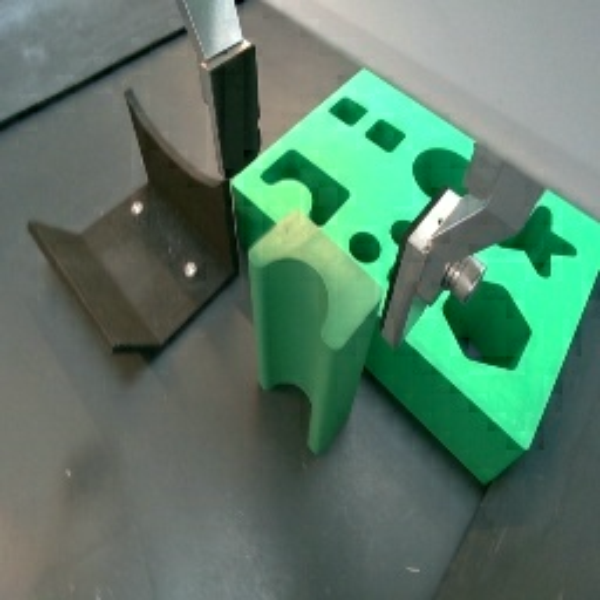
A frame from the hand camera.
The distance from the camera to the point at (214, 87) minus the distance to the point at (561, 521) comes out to -4.7 centimetres.
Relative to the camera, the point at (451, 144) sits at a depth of 30.1 centimetres.
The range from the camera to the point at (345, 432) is 24.1 centimetres.
